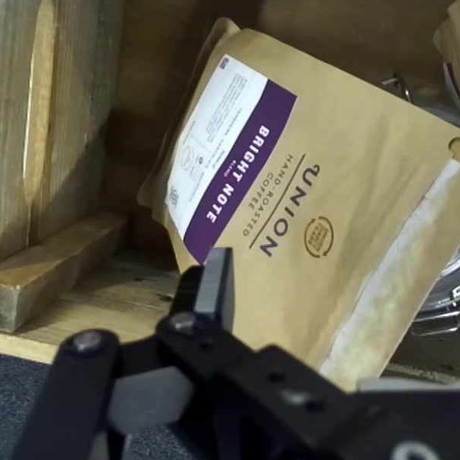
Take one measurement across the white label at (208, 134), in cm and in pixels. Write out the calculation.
Physical span ~ 9.2 cm
Edge pixels: (167, 208), (247, 66)
Span in pixels = sqrt((247 - 167)**2 + (208 - 66)**2) = 163 px
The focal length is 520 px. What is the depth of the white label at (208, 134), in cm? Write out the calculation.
Distance = focal length * physical span / span in pixels = 520 * 9.2 / 163 = 29.3 cm
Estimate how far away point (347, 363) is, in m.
0.19
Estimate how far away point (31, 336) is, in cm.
23.7
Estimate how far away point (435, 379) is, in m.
0.26
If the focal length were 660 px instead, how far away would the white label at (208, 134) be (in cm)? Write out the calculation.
Distance = focal length * physical span / span in pixels = 660 * 9.2 / 163 = 37.3 cm
